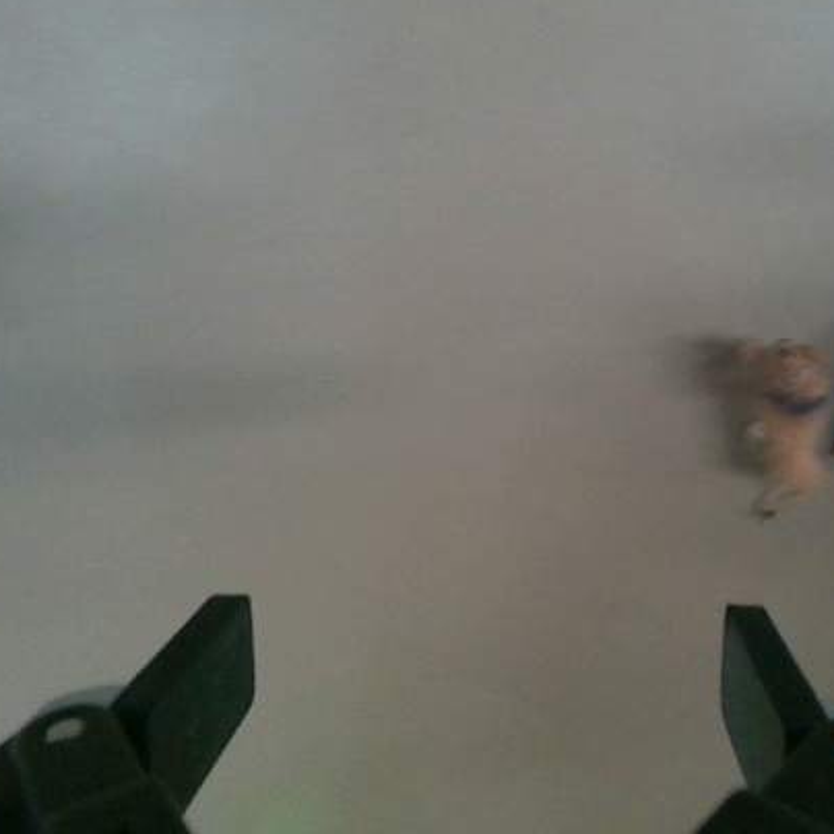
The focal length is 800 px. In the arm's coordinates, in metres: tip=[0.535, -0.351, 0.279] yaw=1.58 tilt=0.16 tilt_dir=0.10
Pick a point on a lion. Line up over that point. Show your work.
Lion: pixel (785, 424)
Spot straight below the gripper: (511, 332)
Error right in the image ≈ 0.141 m
Error up in the image ≈ -0.042 m
Image right, in the arm's axes = (cos(yaw), sin(yaw)) = (cos(1.58), sin(1.58)) = (-0.009, 1.000)
Image up, in the arm's axes = (-sin(yaw), cos(yaw)) = (-1.000, -0.009)
Move = error right · image right + error up · image up = 0.141 · (-0.009, 1.000) + (-0.042) · (-1.000, -0.009) = (0.041, 0.141) m
Goal = tip + move = (0.535, -0.351) + (0.041, 0.141) = (0.576, -0.210) m
Length of the move = √(0.041² + 0.141²) = 0.147 m
Lined up before the move (within 0.02 m)? 0.147 ≥ 0.02, so no
